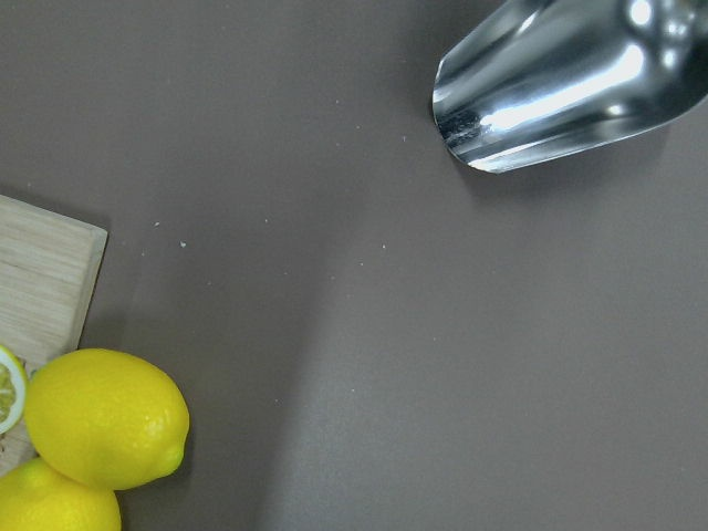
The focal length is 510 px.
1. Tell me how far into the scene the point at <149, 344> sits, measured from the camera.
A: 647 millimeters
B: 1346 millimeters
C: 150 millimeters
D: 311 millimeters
D
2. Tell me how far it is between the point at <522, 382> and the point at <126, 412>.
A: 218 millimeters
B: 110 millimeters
A
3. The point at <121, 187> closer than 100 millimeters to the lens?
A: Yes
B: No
B
